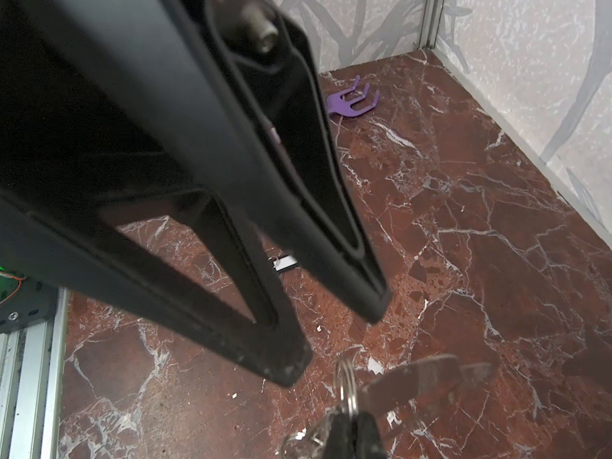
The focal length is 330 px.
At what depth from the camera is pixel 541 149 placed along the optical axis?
0.525 metres

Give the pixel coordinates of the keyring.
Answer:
(420, 379)

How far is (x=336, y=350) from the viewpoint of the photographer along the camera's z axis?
0.383 meters

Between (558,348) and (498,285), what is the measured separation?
9.3cm

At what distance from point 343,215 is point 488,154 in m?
0.546

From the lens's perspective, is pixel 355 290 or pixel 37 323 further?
pixel 37 323

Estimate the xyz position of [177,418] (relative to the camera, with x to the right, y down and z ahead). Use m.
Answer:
(-0.134, 0.189, 0.368)

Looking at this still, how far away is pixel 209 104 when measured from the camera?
0.182 ft

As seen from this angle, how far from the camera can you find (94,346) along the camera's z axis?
425 millimetres

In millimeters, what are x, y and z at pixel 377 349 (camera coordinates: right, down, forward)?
(86, 133, 378)

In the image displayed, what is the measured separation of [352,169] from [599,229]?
385 millimetres

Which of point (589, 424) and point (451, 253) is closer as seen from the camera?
point (589, 424)

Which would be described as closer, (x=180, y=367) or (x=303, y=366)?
(x=303, y=366)

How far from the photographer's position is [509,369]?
34.5 centimetres

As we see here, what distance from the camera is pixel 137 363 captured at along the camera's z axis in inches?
15.99

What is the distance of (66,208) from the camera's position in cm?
7.8

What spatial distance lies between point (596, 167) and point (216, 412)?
597mm

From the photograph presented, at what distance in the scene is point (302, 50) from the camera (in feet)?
0.319
